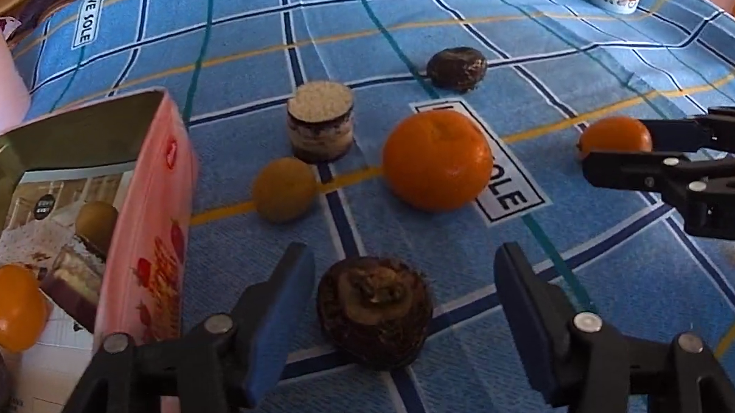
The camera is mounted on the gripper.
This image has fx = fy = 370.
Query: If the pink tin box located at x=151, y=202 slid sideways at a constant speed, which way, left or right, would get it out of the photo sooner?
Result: Left
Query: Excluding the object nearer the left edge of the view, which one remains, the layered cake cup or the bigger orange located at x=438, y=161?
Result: The bigger orange
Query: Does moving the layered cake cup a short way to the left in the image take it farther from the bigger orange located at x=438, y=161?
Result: Yes
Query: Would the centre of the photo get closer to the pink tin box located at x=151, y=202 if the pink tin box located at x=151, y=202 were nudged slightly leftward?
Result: No
